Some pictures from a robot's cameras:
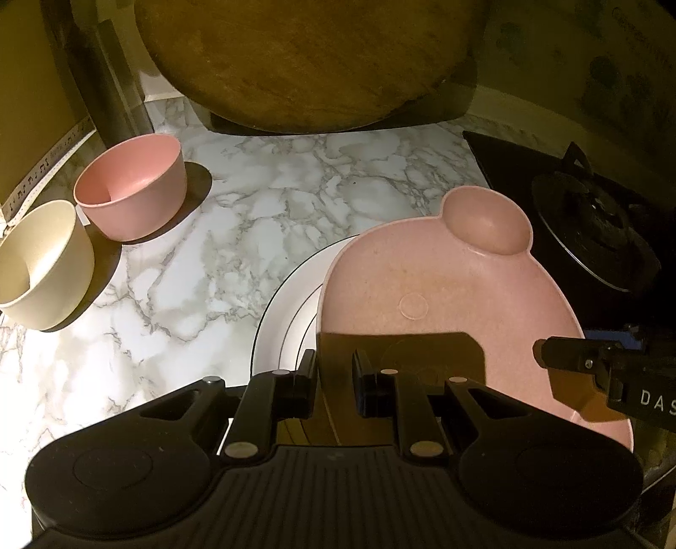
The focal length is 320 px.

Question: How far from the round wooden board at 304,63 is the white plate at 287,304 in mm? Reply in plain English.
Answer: roughly 268 millimeters

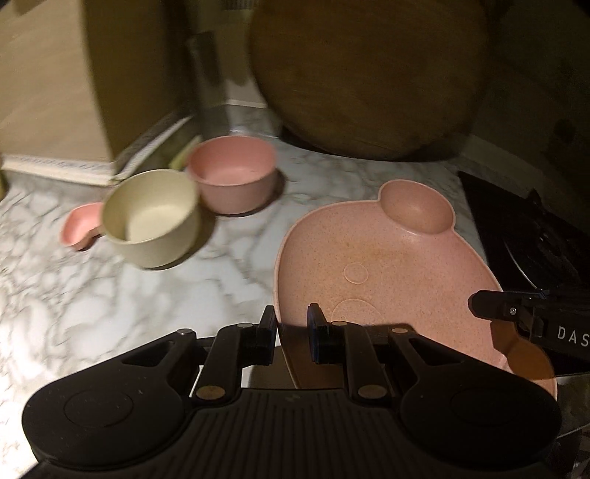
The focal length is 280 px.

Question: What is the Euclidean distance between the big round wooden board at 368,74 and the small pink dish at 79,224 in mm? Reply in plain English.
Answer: My estimate is 454 millimeters.

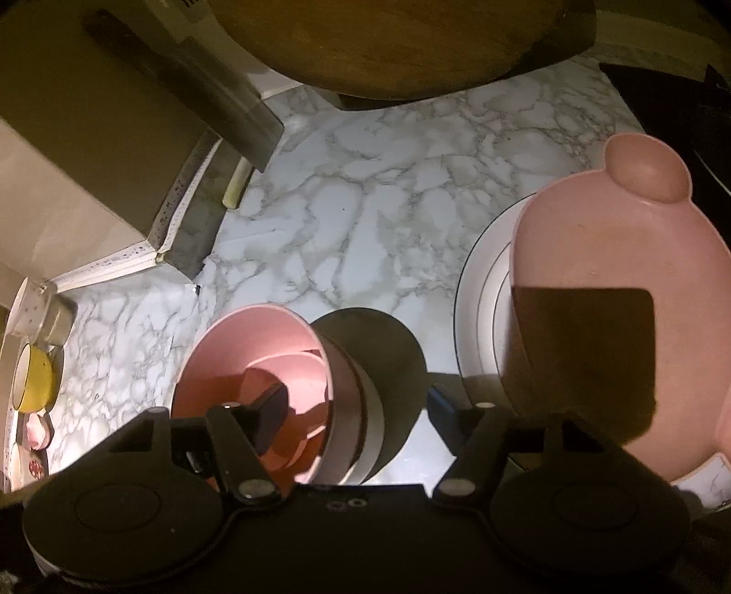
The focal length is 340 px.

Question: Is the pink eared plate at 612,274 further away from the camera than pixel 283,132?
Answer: No.

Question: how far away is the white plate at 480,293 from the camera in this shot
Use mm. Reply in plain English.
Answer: The camera is 206 millimeters from the white plate at 480,293.

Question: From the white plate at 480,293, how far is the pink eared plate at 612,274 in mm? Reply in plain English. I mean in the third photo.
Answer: About 93 millimeters.

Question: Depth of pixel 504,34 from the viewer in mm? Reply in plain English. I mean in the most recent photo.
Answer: Maybe 255 millimeters.

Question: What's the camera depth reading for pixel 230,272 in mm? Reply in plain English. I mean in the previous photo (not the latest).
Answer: Approximately 286 millimeters.

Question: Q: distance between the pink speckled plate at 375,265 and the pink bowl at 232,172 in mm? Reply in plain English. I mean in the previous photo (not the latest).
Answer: Around 265 millimeters.

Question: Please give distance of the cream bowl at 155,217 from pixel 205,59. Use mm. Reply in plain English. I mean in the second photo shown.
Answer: They're about 254 millimeters apart.

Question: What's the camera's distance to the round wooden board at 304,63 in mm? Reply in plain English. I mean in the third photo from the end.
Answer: It's about 284 millimeters away.

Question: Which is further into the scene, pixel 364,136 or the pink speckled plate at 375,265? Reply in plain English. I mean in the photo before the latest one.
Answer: I think pixel 364,136.

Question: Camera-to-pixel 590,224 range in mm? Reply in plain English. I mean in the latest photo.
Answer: That's 184 millimeters.

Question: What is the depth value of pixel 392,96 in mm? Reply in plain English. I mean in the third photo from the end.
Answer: The depth is 340 millimeters.

